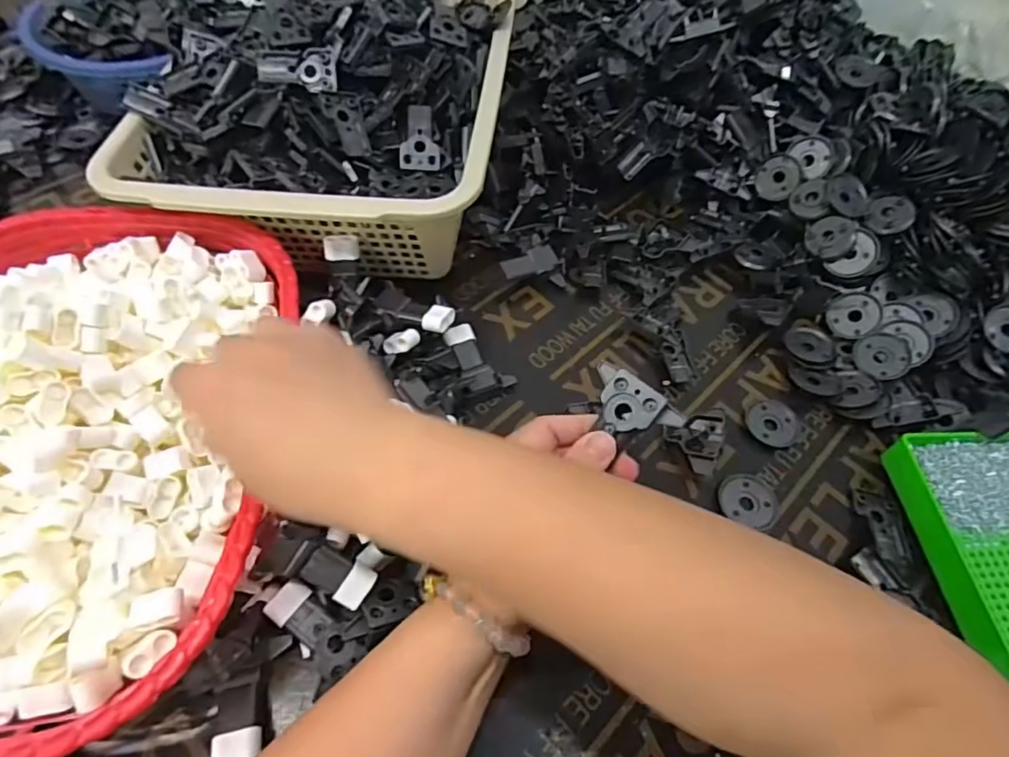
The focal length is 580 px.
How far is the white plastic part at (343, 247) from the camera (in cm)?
44.9
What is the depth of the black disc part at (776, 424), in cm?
47.1
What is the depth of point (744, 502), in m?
0.43
